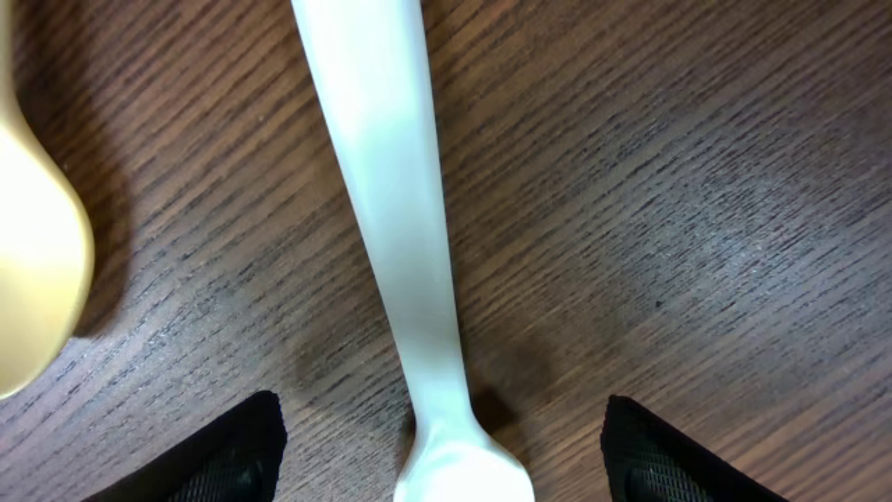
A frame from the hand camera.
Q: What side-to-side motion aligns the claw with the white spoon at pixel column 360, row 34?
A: Something like 0.6 in to the left.
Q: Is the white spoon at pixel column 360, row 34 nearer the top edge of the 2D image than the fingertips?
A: Yes.
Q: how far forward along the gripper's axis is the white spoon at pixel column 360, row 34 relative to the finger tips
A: Something like 0.7 in.
